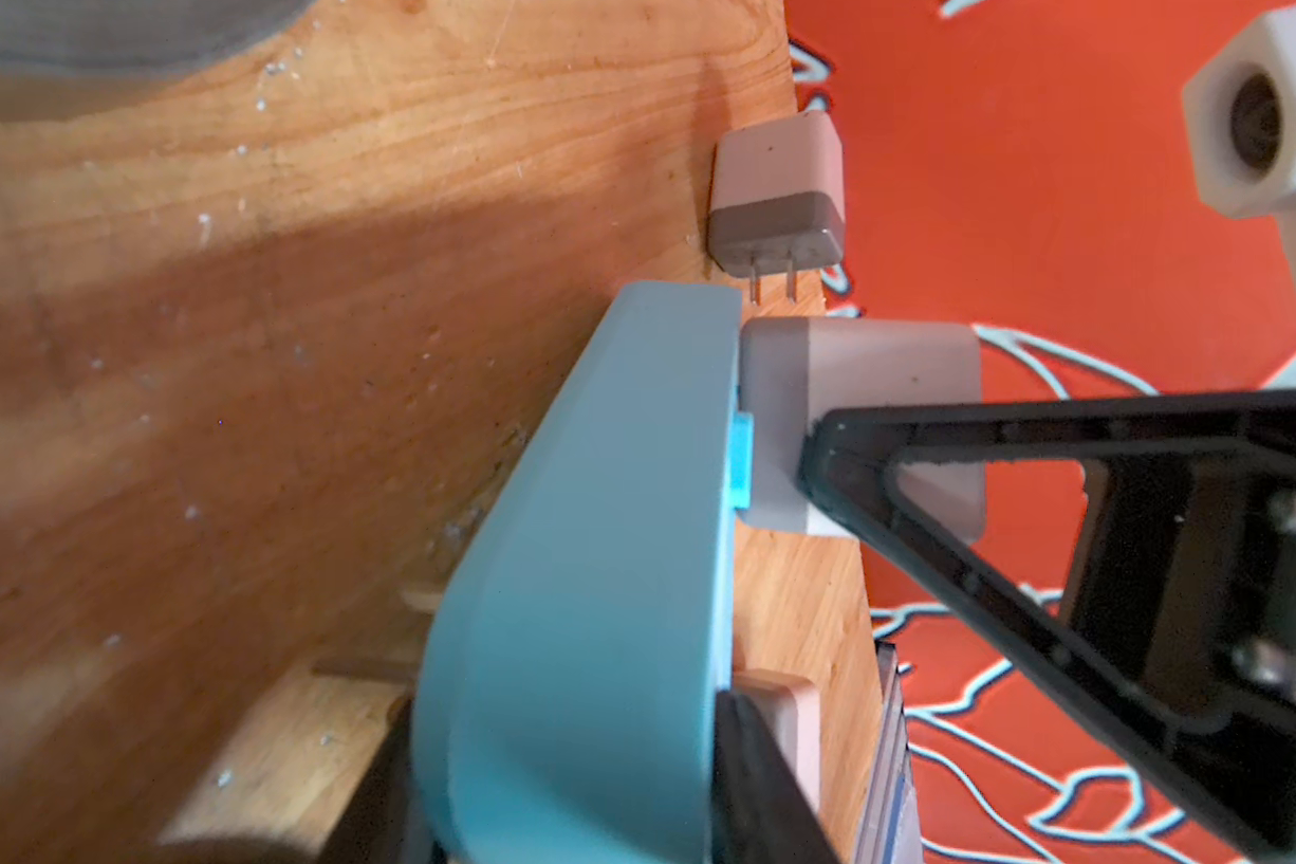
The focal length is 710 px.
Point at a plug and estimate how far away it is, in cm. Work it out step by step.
Pixel: (778, 173)
Edge pixels: (772, 122), (777, 273)
Apparent size = sqrt((777 - 772)^2 + (273 - 122)^2) = 151 px
Real size ≈ 5.2 cm
Depth = focal length * real size / apparent size = 710 * 5.2 / 151 = 24.5 cm
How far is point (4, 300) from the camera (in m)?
0.07
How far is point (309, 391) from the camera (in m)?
0.10
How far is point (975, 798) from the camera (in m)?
0.50
